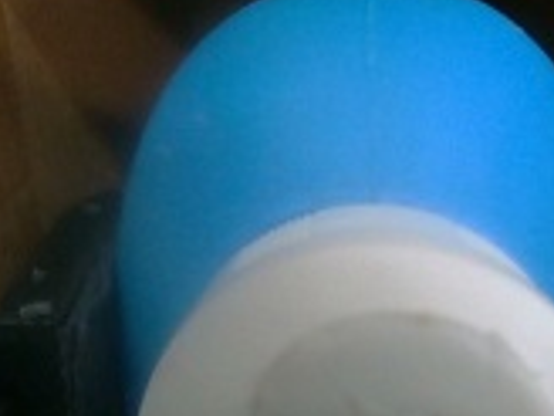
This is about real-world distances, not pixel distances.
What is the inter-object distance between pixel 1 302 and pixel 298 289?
0.101 ft

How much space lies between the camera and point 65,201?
0.309 ft

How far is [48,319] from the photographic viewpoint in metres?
0.069

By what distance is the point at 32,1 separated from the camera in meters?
0.108

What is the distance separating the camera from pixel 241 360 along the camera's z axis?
0.058 metres

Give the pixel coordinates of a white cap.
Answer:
(366, 211)

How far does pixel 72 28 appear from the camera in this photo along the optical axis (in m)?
0.124

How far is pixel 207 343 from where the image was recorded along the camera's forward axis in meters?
0.059

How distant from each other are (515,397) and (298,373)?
0.054 feet

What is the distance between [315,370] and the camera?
5.6 cm

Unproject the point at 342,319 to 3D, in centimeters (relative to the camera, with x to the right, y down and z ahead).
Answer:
(0.5, 0.9, 5.7)

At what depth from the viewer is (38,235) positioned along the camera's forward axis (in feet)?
0.279

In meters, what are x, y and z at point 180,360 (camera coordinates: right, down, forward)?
(-0.008, 0.012, 0.060)
